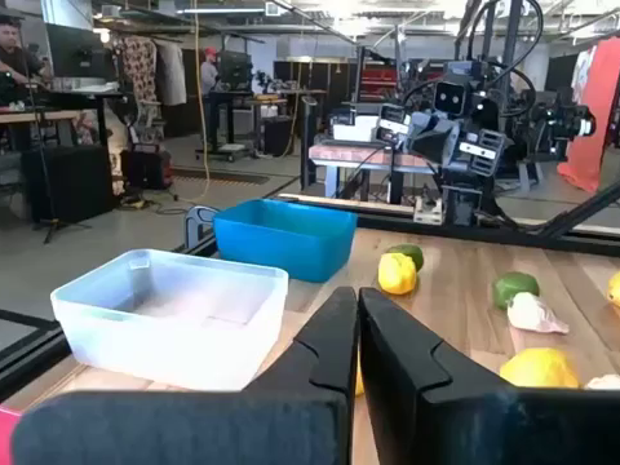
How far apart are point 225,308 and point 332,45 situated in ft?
16.48

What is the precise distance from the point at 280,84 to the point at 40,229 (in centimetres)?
306.5

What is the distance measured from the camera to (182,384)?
1.142 ft

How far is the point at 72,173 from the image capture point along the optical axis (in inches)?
137.82

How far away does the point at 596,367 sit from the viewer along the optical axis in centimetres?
38.6

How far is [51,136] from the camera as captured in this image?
368.6 centimetres

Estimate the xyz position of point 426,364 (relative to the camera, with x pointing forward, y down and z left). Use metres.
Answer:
(0.064, 0.021, -0.018)

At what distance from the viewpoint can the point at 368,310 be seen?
8.9cm

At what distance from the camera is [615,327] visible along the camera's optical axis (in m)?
0.46

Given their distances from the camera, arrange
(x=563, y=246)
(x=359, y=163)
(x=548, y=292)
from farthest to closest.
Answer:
(x=359, y=163)
(x=563, y=246)
(x=548, y=292)

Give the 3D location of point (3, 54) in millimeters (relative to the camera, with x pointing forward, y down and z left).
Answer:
(3428, -1435, 2478)

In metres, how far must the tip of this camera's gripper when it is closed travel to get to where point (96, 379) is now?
0.33

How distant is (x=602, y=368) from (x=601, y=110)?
14.969ft

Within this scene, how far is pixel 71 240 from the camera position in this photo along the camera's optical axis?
3.12 metres

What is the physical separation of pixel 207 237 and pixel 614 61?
468.4cm

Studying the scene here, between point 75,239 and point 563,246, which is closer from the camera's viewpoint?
point 563,246

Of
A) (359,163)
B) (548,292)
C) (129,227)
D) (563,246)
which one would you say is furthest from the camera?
(129,227)

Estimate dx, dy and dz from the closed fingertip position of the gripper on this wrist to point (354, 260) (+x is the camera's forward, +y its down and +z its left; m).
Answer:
(0.516, 0.022, -0.054)

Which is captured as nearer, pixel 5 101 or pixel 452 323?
pixel 452 323

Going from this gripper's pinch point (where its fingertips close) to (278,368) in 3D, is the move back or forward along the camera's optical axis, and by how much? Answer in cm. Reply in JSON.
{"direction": "back", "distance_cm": 4.5}

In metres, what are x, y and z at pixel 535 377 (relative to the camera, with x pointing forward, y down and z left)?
(0.309, 0.110, -0.170)

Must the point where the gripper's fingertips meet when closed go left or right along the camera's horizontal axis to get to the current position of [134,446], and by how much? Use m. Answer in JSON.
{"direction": "left", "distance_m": 0.028}

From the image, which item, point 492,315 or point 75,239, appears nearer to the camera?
point 492,315

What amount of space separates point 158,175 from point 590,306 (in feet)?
14.23

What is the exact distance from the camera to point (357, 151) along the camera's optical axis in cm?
183.8

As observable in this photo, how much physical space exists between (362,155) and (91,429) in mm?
1846

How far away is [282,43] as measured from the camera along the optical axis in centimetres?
504.1
